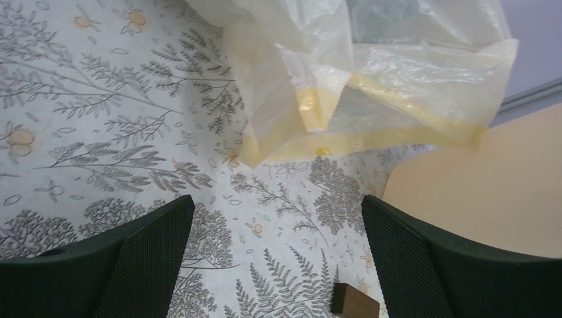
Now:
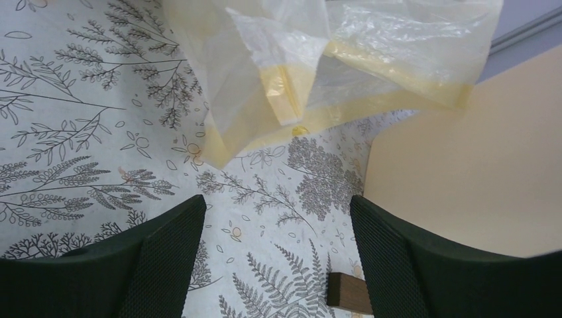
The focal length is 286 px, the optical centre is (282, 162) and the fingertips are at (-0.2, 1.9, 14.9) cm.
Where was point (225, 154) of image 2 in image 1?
[258, 157]
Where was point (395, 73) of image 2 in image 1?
[413, 108]
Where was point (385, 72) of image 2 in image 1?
[403, 107]
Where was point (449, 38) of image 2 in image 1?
[463, 82]
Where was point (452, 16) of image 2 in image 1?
[467, 65]
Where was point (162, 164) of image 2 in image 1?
[205, 161]
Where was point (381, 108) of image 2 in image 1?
[401, 141]
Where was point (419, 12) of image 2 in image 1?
[436, 59]
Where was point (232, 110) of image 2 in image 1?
[270, 121]
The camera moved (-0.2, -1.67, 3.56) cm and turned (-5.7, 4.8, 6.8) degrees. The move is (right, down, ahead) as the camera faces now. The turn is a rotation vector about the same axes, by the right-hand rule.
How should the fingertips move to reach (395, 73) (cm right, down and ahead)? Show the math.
Same point in image 1: (413, 108)
Lens distortion: small
With the camera's turn undone = (413, 108) rotated by (5.7, -4.8, -6.8) degrees = (379, 66)
Disparity in x = 379 - 395 = -16 px
Pixels from centre = 379 - 282 = 97 px
Depth = (focal length · move right - pixels from centre · move ahead) / disparity = (286 · (-0.2) - 97 · 3.56) / (-16) = (-57.2 - 345.32) / (-16) = -402.52 / (-16) = 25.2 cm
Right of the camera ≈ 10.1 cm
Down from the camera ≈ -7.9 cm
From the fingertips = (right, down, depth) - fingertips = (10.1, -7.9, 25.2) - (-0.2, 1.9, 14.9) = (10.3, -9.8, 10.3) cm
Between the fingers? no
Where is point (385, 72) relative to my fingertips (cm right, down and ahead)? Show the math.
Same point in image 1: (403, 107)
Lens distortion: small
With the camera's turn undone = (403, 107) rotated by (5.7, -4.8, -6.8) degrees = (370, 66)
Disparity in x = 370 - 385 = -15 px
Pixels from centre = 370 - 282 = 88 px
Depth = (focal length · move right - pixels from centre · move ahead) / disparity = (286 · (-0.2) - 88 · 3.56) / (-15) = (-57.2 - 313.28) / (-15) = -370.48 / (-15) = 24.7 cm
Right of the camera = (x - centre x) · depth / focal length = (385 - 282) · 24.7 / 286 = 8.9 cm
Down from the camera = (y - centre y) · depth / focal length = (72 - 162) · 24.7 / 286 = -7.8 cm
From the fingertips = (right, down, depth) - fingertips = (8.9, -7.8, 24.7) - (-0.2, 1.9, 14.9) = (9.1, -9.7, 9.8) cm
Between the fingers? no
